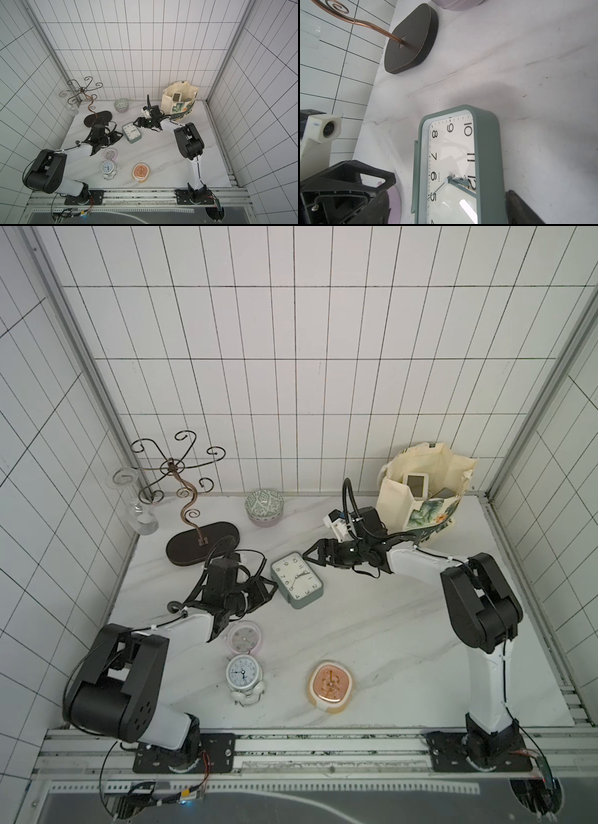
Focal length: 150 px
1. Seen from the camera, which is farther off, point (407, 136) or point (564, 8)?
Point (407, 136)
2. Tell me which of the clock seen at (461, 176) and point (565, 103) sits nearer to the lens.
Point (565, 103)
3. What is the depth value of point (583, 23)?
12.9 cm
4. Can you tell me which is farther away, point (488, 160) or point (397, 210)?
Point (397, 210)
